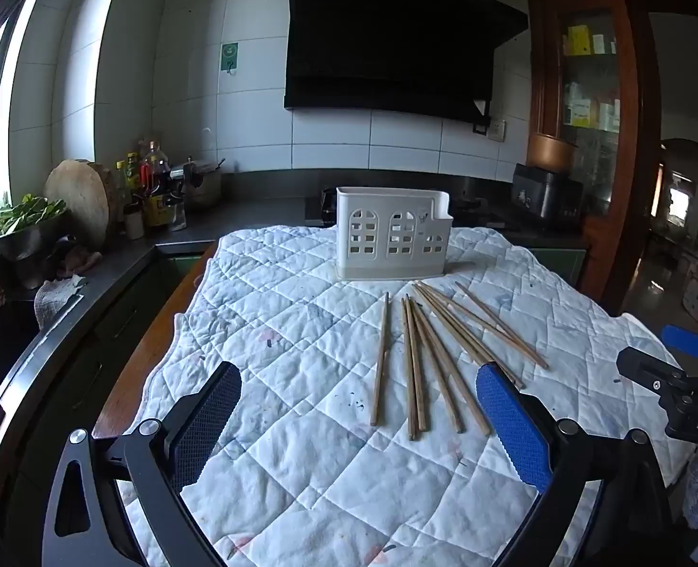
Input: Please tell me the depth of point (375, 68) as seen from the camera.
Output: approx. 923 millimeters
Input: Which is more close to camera, point (233, 350) or point (170, 191)?
Output: point (233, 350)
Input: I need to know: is point (449, 343) nearer the camera than point (250, 301) is? (Y/N)
Output: Y
Input: Roughly how far is point (233, 350) from point (435, 287) in the actual scene?
Output: approx. 327 millimeters
Input: Estimate the distance from the camera to point (275, 295).
Output: approx. 435 millimeters
Input: If I drew a straight line from point (375, 68) to point (275, 295), how long would it be?
Output: approx. 1005 millimeters
Input: Find the real distance, not the image one, between point (250, 301) and point (449, 343).
Output: approx. 284 millimeters
